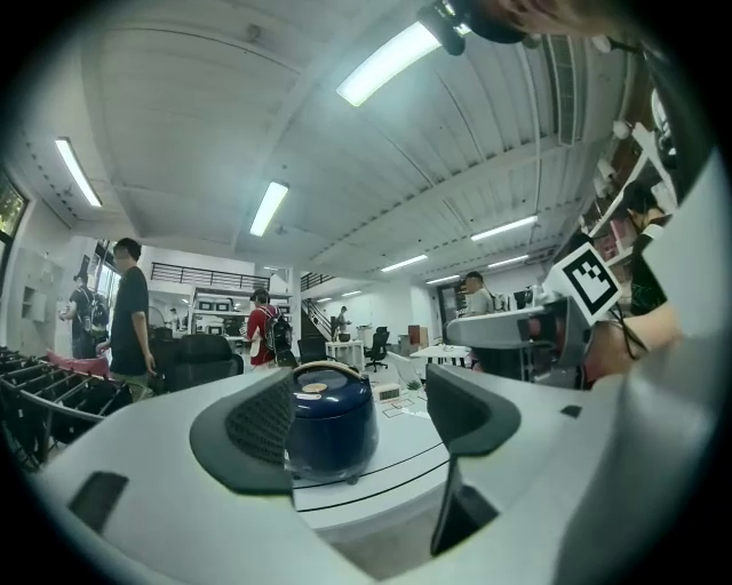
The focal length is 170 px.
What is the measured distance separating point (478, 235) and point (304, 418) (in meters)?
3.446

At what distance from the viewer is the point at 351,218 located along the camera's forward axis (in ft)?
8.910

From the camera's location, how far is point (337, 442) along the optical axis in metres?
0.286

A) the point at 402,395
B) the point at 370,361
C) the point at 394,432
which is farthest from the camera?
the point at 370,361

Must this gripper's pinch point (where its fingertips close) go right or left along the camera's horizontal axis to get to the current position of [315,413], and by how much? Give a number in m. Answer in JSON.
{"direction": "left", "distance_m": 0.106}

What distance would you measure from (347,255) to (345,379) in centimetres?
385.1

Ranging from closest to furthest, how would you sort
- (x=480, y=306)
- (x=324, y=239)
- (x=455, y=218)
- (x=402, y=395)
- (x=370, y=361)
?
(x=402, y=395) → (x=480, y=306) → (x=455, y=218) → (x=324, y=239) → (x=370, y=361)

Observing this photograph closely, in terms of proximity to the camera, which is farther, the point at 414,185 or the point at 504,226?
the point at 504,226

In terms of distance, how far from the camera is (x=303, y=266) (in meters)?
4.083

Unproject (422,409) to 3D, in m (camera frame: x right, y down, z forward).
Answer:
(0.257, 0.543, 0.643)

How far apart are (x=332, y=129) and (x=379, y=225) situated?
165.6cm

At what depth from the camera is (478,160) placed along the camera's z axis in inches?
60.66

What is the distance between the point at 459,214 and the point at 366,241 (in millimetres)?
1855

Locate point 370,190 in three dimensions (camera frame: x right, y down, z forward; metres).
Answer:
(0.077, -1.277, 2.100)

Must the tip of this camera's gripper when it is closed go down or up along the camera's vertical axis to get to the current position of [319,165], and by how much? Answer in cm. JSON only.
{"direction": "up", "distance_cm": 138.6}

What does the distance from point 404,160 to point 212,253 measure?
3.630m

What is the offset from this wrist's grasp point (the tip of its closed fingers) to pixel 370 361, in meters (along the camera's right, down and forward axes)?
(0.144, 1.908, 4.164)

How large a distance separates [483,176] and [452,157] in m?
0.449

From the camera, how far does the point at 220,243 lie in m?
2.774

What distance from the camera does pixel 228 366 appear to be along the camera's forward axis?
2.855ft

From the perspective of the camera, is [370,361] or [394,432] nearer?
[394,432]

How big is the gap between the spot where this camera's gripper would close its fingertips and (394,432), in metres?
0.640

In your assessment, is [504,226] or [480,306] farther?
[504,226]

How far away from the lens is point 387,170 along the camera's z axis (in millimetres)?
1790

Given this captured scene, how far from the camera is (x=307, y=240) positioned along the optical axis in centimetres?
324.8

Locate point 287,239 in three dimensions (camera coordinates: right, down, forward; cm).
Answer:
(-147.9, -91.8, 311.3)

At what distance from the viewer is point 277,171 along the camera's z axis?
5.272 ft
